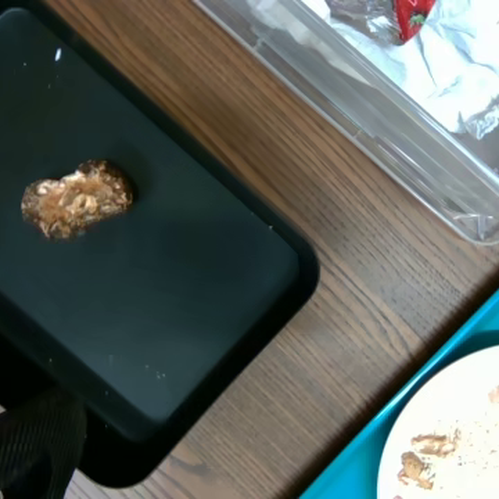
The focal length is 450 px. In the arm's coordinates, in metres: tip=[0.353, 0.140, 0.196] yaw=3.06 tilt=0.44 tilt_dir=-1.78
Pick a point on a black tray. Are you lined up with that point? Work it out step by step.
Black tray: pixel (128, 313)
Spot straight below the gripper: (281, 295)
Offset right in the image ≈ -0.100 m
Offset up in the image ≈ -0.013 m
Image right, in the arm's axes = (cos(yaw), sin(yaw)) = (cos(3.06), sin(3.06)) = (-0.997, 0.082)
Image up, in the arm's axes = (-sin(yaw), cos(yaw)) = (-0.082, -0.997)
Move = offset right · image right + offset up · image up = -0.100 · (-0.997, 0.082) + (-0.013) · (-0.082, -0.997) = (0.101, 0.005) m
Goal = tip + move = (0.353, 0.140) + (0.101, 0.005) = (0.454, 0.145) m
Distance to move = √(0.101² + 0.005²) = 0.101 m
Lined up (within 0.02 m)? 0.101 ≥ 0.02, so no
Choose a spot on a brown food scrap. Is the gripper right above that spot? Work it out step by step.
Brown food scrap: pixel (69, 203)
Spot straight below the gripper: (281, 295)
Offset right in the image ≈ -0.129 m
Offset up in the image ≈ 0.058 m
Image right, in the arm's axes = (cos(yaw), sin(yaw)) = (cos(3.06), sin(3.06)) = (-0.997, 0.082)
Image up, in the arm's axes = (-sin(yaw), cos(yaw)) = (-0.082, -0.997)
Move = offset right · image right + offset up · image up = -0.129 · (-0.997, 0.082) + 0.058 · (-0.082, -0.997) = (0.124, -0.068) m
Goal = tip + move = (0.353, 0.140) + (0.124, -0.068) = (0.477, 0.072) m
Distance to move = √(0.124² + (-0.068)²) = 0.141 m
Lined up (within 0.02 m)? 0.141 ≥ 0.02, so no
